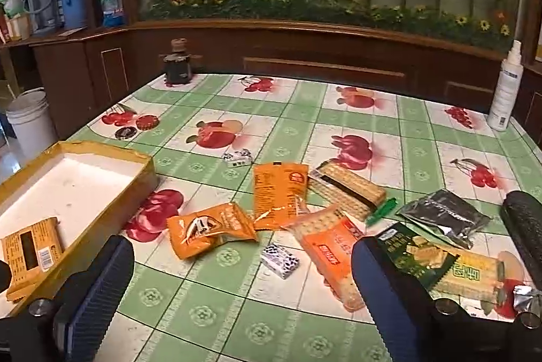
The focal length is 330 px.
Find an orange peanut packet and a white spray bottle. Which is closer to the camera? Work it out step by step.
Orange peanut packet: pixel (210, 229), depth: about 31.0 cm
White spray bottle: pixel (508, 88), depth: about 43.6 cm
Depths: 31.0 < 43.6
Closer to the camera: orange peanut packet
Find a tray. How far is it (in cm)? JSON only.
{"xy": [103, 155], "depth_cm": 41.4}
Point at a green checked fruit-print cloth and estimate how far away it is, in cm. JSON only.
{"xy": [286, 345], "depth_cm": 22.8}
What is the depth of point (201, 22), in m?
1.311
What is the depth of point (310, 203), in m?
0.365
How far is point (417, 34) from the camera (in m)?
1.103
